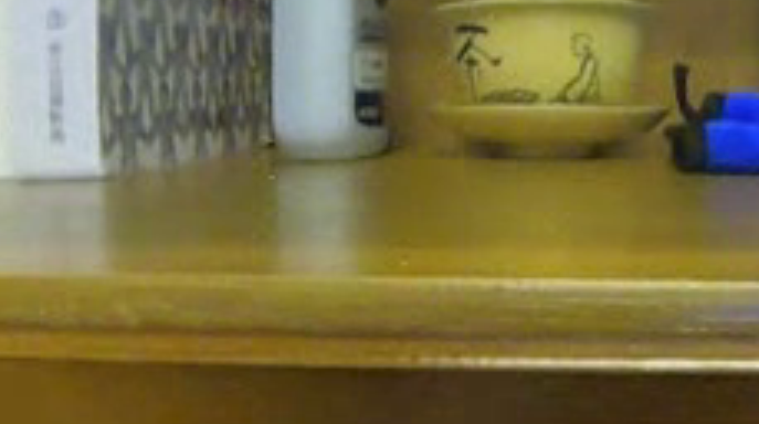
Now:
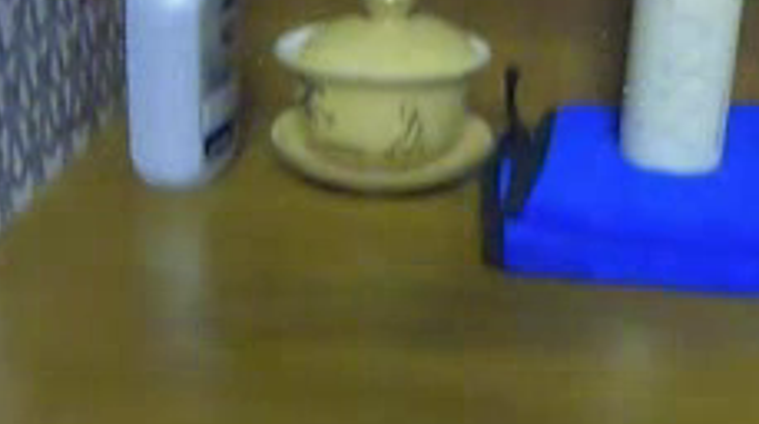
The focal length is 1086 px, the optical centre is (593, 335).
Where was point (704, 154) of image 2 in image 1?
out of view
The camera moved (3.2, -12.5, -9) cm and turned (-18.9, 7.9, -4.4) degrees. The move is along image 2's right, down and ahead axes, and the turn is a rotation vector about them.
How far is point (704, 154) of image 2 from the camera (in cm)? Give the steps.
Same point in image 1: out of view, so can't triangulate
Depth: about 42.2 cm
